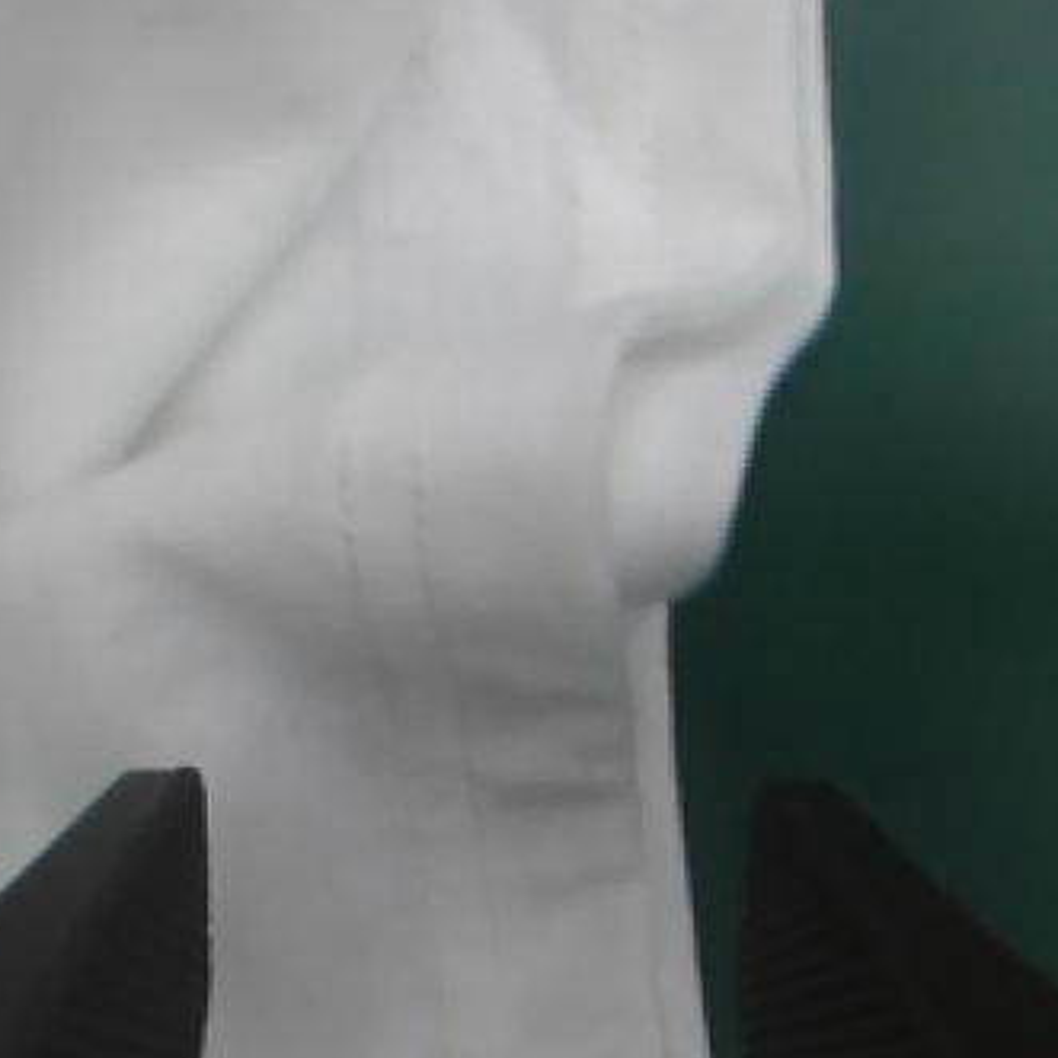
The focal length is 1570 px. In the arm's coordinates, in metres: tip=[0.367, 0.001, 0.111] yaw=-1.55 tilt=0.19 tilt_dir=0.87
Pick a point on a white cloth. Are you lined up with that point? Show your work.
White cloth: pixel (186, 282)
Where the gripper would land: (519, 727)
Offset right in the picture ~ -0.032 m
Offset up in the picture ~ 0.042 m
Picture right, in the arm's axes = (cos(yaw), sin(yaw)) = (cos(-1.55), sin(-1.55)) = (0.021, -1.000)
Picture up, in the arm's axes = (-sin(yaw), cos(yaw)) = (1.000, 0.021)
Move = offset right * picture right + offset up * picture up = -0.032 * (0.021, -1.000) + 0.042 * (1.000, 0.021) = (0.041, 0.033) m
Goal = tip + move = (0.367, 0.001) + (0.041, 0.033) = (0.408, 0.034) m
Distance to move = sqrt(0.041**2 + 0.033**2) = 0.053 m
Lined up (within 0.02 m)? 0.053 >= 0.02, so no
